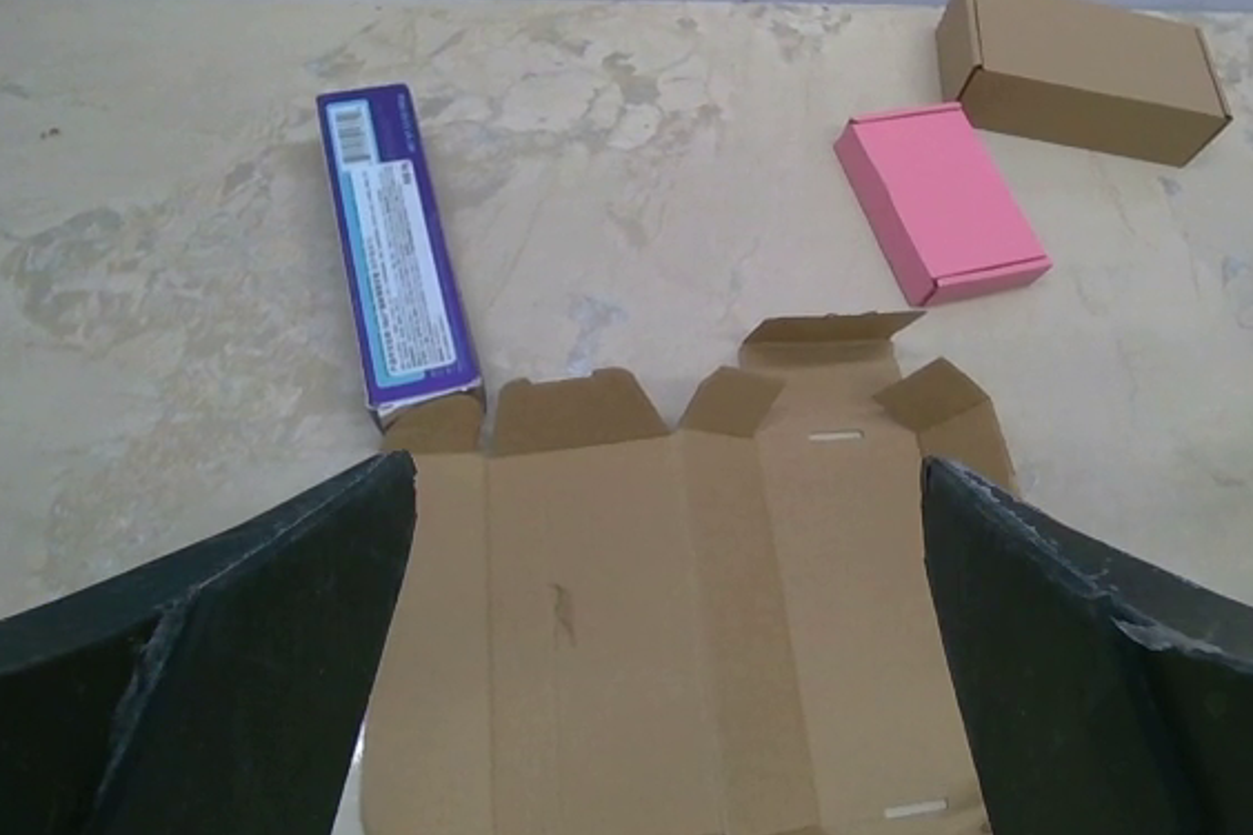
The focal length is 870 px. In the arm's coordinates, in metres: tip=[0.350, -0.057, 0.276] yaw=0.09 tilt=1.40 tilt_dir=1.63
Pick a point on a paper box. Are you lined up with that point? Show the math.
Paper box: at (665, 645)
Where the gripper would land if it went straight down: (587, 707)
Gap right in the image ≈ 0.033 m
Gap up in the image ≈ 0.027 m
Image right, in the arm's axes = (cos(yaw), sin(yaw)) = (cos(0.09), sin(0.09)) = (0.996, 0.090)
Image up, in the arm's axes = (-sin(yaw), cos(yaw)) = (-0.090, 0.996)
Move = gap right × image right + gap up × image up = 0.033 × (0.996, 0.090) + 0.027 × (-0.090, 0.996) = (0.030, 0.030) m
Target = tip + move = (0.350, -0.057) + (0.030, 0.030) = (0.380, -0.027) m
Length of the move = √(0.030² + 0.030²) = 0.042 m
Lined up (within 0.02 m)? 0.042 ≥ 0.02, so no
